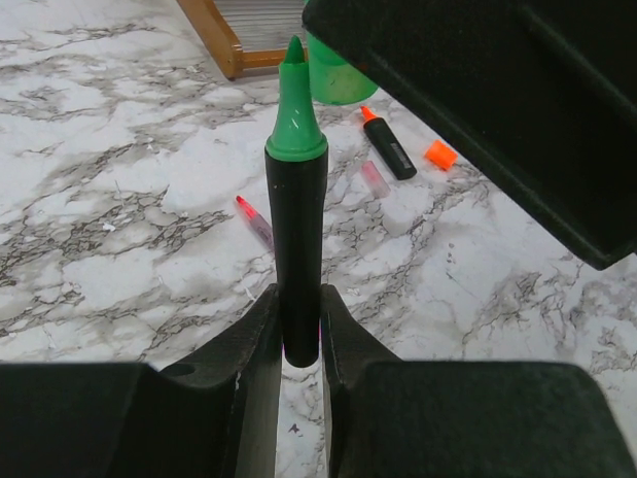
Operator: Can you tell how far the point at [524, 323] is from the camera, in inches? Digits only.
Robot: 14.3
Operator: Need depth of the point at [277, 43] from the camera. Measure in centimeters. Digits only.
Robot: 48.2
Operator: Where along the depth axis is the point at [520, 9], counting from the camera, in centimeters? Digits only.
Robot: 6.7
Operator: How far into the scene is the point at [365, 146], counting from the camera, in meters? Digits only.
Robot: 0.429
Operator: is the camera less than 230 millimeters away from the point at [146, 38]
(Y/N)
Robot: N.
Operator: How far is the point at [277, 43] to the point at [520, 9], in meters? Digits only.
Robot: 0.466
